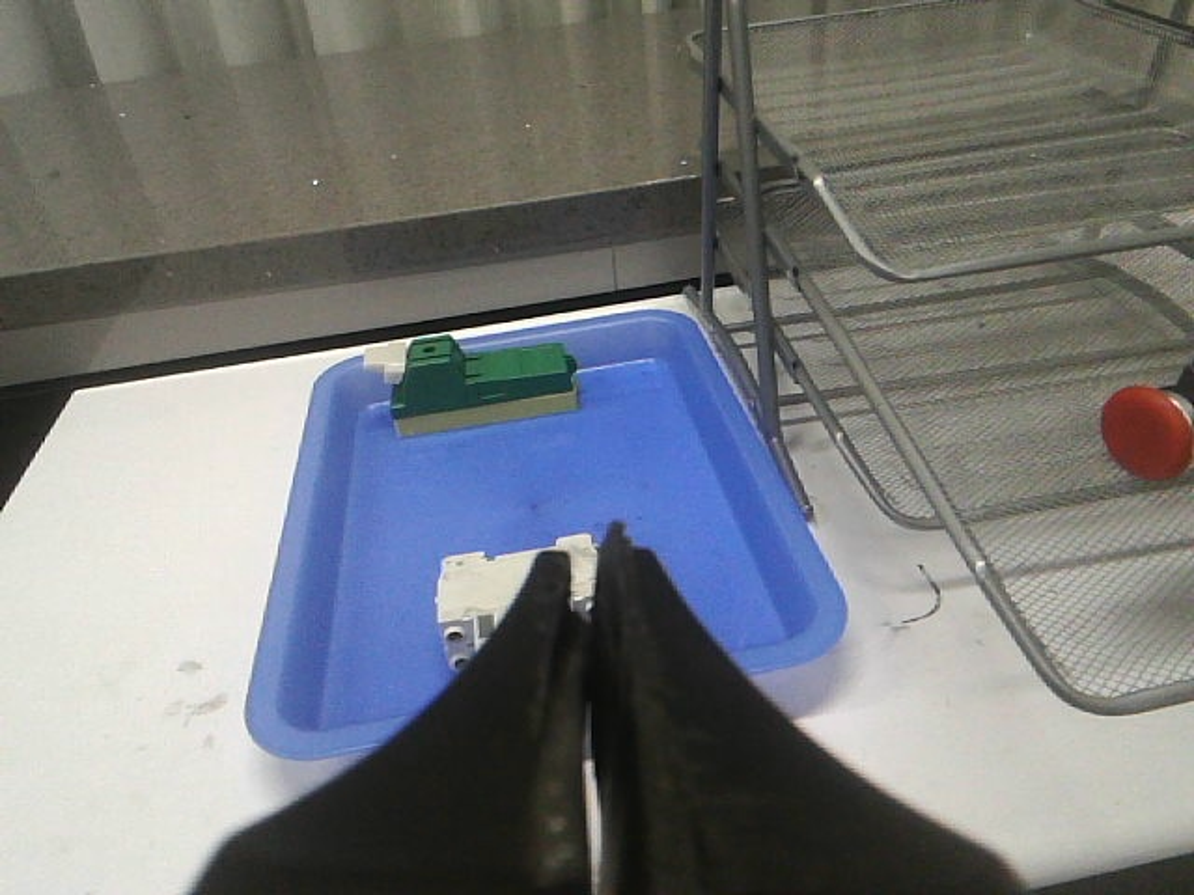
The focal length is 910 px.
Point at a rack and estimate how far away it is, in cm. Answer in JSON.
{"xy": [956, 252], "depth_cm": 39.0}
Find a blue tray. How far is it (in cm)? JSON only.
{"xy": [661, 452], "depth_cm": 54.8}
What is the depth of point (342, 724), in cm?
40.6
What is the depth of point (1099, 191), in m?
0.420
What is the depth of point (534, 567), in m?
0.117
